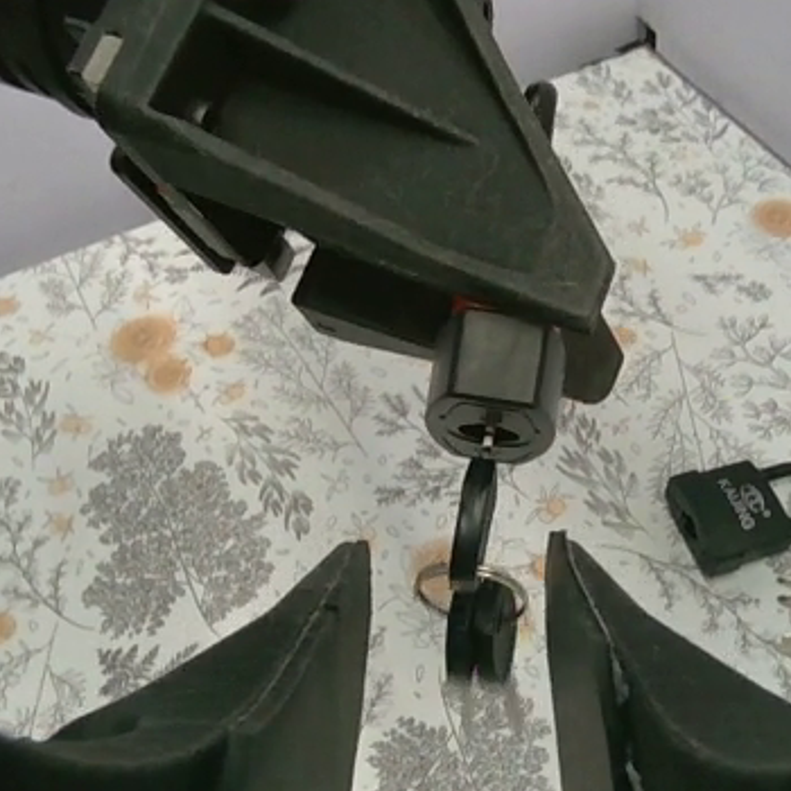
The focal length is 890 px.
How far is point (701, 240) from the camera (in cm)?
61.9
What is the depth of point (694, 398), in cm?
53.9
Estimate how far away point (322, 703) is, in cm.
9.8
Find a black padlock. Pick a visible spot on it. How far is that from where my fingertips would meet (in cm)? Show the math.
Where the fingertips would meet: at (458, 560), depth ≈ 14.9 cm
Black padlock: at (728, 514), depth ≈ 46.0 cm
Forward = object depth - fingertip depth = 46.0 - 14.9 = 31.1 cm
Right of the fingertips ≈ 13.8 cm
Down from the fingertips ≈ 1.6 cm
Distance = sqrt(forward^2 + right^2 + down^2) = sqrt(31.1^2 + 13.8^2 + 1.6^2) = 34.1 cm
